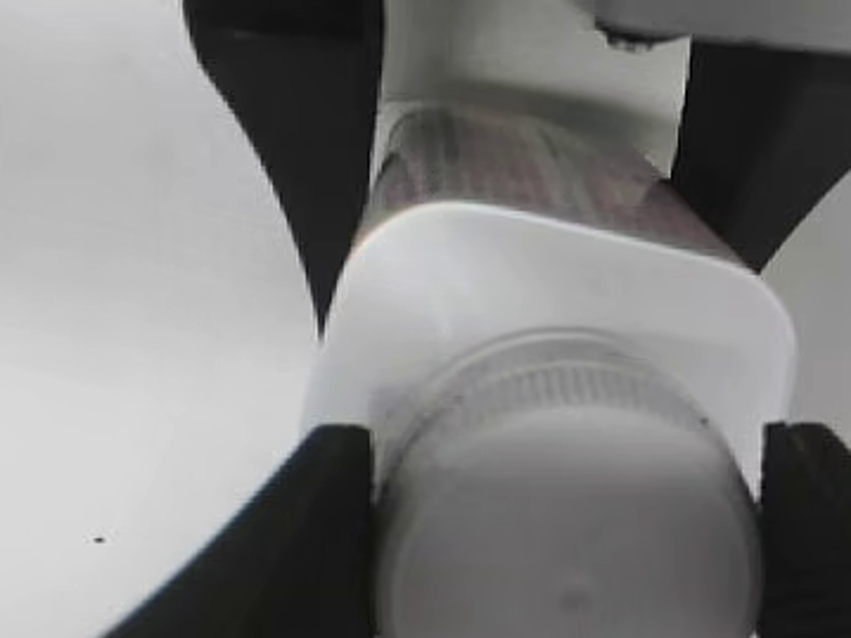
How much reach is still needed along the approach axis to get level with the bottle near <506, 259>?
~0.017 meters
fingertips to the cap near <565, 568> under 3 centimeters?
Yes
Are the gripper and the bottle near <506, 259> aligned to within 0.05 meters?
Yes
